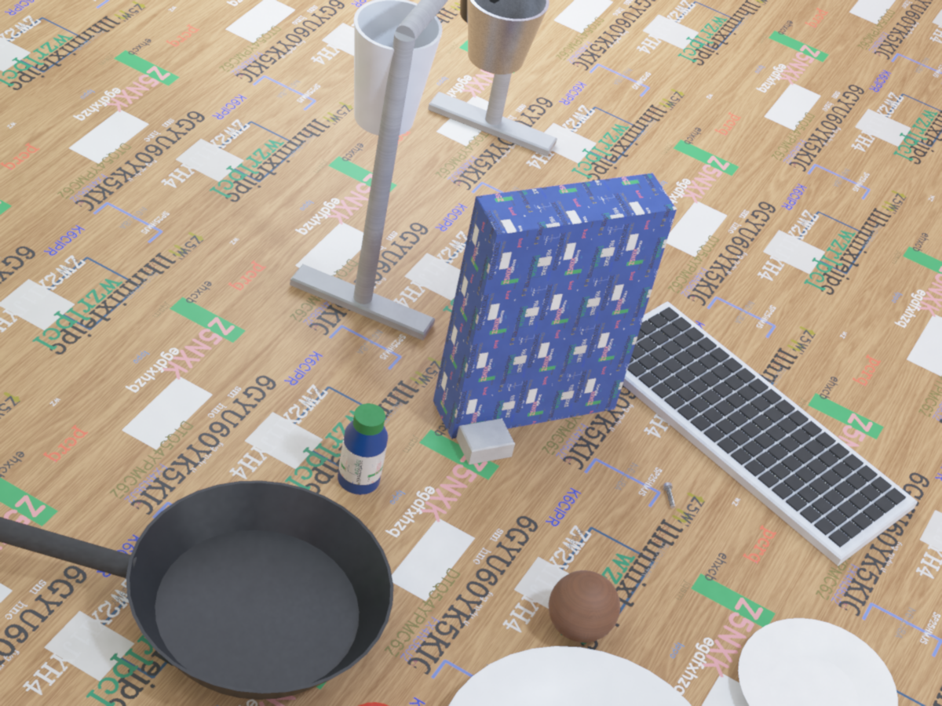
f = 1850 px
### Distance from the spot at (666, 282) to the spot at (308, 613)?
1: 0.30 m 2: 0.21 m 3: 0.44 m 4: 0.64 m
4

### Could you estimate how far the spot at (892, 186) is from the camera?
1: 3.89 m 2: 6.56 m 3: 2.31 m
3

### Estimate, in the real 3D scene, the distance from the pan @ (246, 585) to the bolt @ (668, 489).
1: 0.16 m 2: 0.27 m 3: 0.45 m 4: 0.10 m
3

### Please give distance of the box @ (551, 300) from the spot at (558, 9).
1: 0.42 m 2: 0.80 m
2

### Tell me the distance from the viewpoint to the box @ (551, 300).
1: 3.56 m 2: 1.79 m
2

